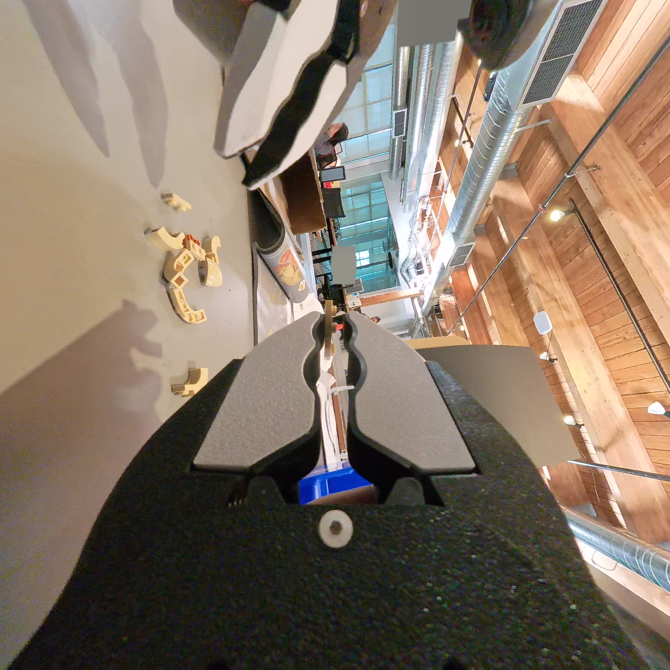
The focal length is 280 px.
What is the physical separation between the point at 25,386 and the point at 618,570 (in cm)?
429.3

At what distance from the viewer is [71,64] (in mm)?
128

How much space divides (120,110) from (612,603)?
455.6cm

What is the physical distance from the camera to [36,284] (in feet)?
0.319

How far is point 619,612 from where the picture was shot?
2621 mm

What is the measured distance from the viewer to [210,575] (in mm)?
44

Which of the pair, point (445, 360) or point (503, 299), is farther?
point (503, 299)

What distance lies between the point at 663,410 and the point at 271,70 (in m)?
3.642

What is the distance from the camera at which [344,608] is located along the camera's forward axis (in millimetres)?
41

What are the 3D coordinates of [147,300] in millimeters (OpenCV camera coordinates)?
(-98, -18, 147)

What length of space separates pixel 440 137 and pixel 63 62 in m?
6.041

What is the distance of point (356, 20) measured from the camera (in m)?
0.147

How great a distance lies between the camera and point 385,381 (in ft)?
0.287

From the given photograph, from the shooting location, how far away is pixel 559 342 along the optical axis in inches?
124.10

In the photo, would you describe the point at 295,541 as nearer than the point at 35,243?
Yes

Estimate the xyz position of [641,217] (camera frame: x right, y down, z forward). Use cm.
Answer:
(237.8, -91.3, 218.0)

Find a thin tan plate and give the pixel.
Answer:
(329, 322)

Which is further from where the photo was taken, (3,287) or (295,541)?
(3,287)
